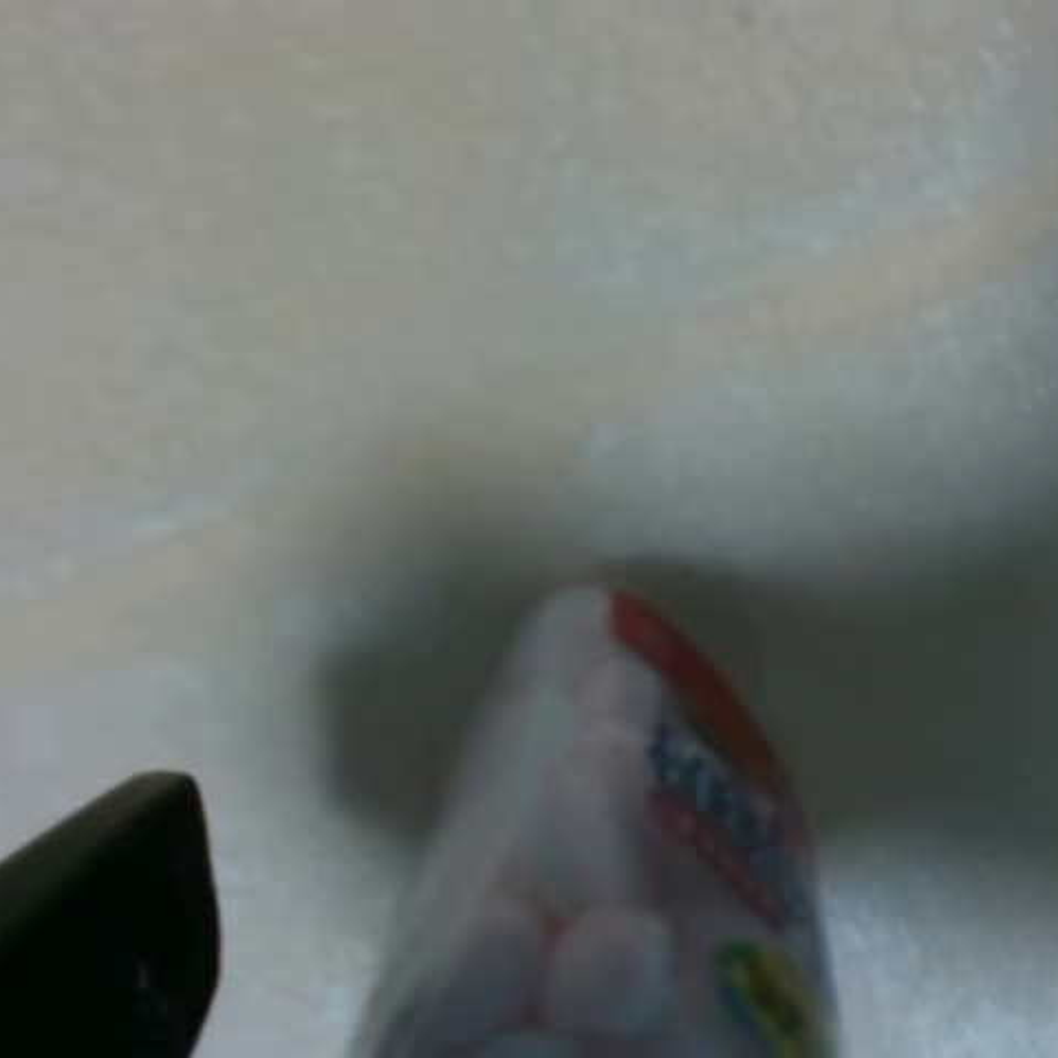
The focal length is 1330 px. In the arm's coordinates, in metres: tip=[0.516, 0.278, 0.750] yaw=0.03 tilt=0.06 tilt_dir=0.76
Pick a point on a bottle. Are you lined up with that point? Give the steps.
Bottle: pixel (618, 882)
Going straight down, the gripper lands at: (745, 862)
Offset right in the picture ≈ -0.012 m
Offset up in the picture ≈ 0.007 m
Picture right, in the arm's axes = (cos(yaw), sin(yaw)) = (cos(0.03), sin(0.03)) = (1.000, 0.030)
Picture up, in the arm's axes = (-sin(yaw), cos(yaw)) = (-0.030, 1.000)
Move = offset right · picture right + offset up · picture up = -0.012 · (1.000, 0.030) + 0.007 · (-0.030, 1.000) = (-0.012, 0.007) m
Target = tip + move = (0.516, 0.278) + (-0.012, 0.007) = (0.504, 0.285) m
Distance to move = √((-0.012)² + 0.007²) = 0.014 m
Lined up (within 0.02 m)? 0.014 < 0.02, so yes
